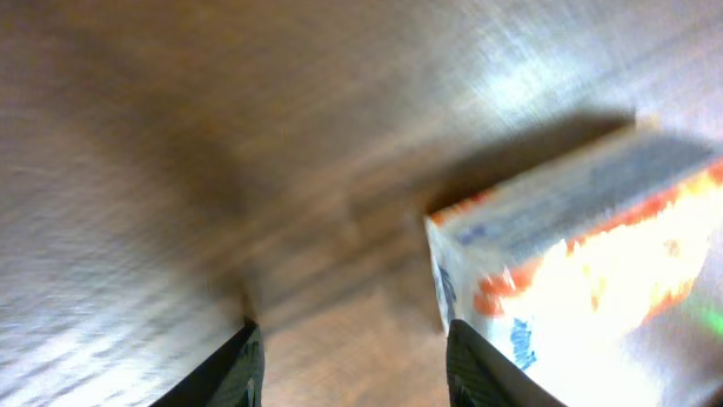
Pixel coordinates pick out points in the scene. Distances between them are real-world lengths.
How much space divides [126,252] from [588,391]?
0.714 feet

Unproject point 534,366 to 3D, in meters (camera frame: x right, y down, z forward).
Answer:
(0.044, 0.041, 0.096)

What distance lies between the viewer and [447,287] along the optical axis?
0.335ft

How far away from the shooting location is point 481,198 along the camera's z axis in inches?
3.98

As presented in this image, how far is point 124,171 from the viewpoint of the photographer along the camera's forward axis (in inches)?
2.70

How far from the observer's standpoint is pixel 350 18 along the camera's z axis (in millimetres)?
71

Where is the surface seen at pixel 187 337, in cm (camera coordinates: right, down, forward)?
(-4.1, 3.2, 9.0)

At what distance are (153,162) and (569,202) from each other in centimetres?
8.8

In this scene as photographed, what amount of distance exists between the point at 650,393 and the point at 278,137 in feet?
0.905

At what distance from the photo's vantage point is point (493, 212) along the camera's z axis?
9.3 cm

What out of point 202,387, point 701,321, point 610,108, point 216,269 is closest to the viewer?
point 202,387

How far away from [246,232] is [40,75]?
0.044 m

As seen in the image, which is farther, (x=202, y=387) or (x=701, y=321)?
(x=701, y=321)

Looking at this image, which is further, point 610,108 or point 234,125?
point 610,108

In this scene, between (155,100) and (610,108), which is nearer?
(155,100)

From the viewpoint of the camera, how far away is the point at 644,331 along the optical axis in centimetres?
18.5

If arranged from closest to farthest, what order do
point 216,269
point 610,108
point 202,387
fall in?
point 202,387 < point 216,269 < point 610,108

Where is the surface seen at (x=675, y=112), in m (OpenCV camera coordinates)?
(0.097, -0.028, 0.118)

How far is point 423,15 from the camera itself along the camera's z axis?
0.250 feet

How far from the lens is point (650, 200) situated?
83mm

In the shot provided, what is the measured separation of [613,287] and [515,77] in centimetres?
5.5

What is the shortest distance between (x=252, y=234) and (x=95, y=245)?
0.097ft

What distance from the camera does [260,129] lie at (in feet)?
0.244
